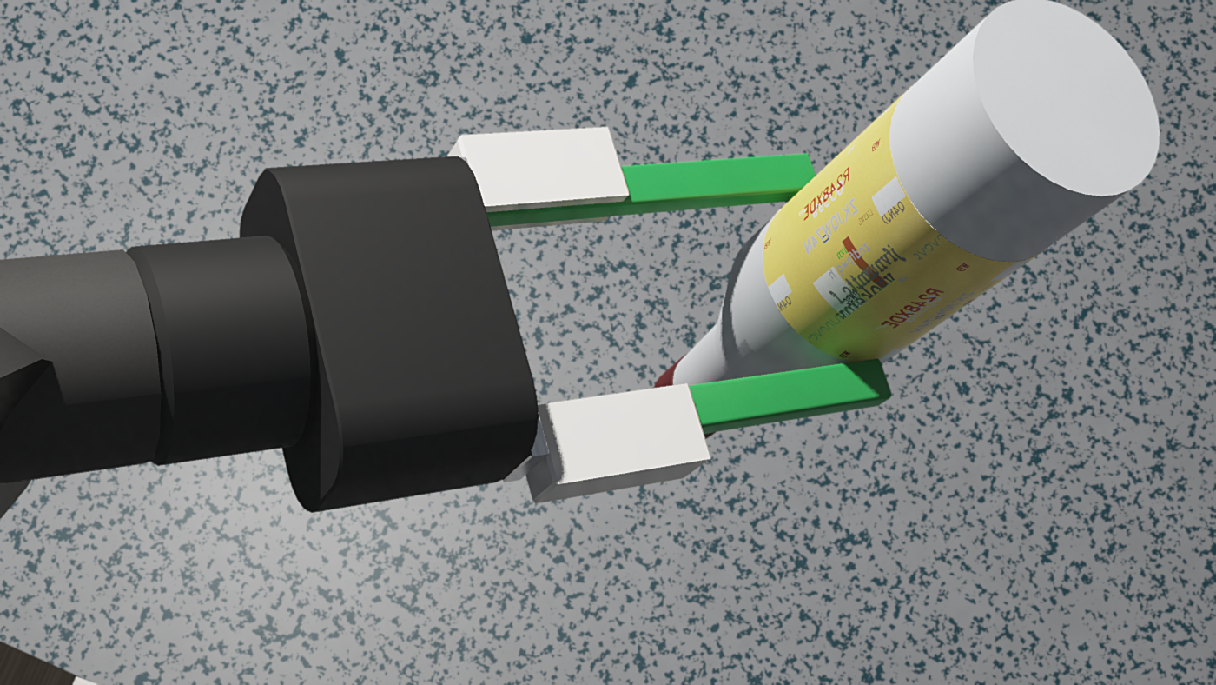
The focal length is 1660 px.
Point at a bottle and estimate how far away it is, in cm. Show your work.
Pixel: (937, 198)
Endpoints: (834, 159), (967, 303)
Apparent span = √((967 - 834)² + (303 - 159)²) = 196 px
True span ≈ 5.8 cm
Depth = focal length × true span / apparent span = 1660 × 5.8 / 196 = 49.1 cm
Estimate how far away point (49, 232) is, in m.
1.860
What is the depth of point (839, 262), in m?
0.491
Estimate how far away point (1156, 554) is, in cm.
186.5
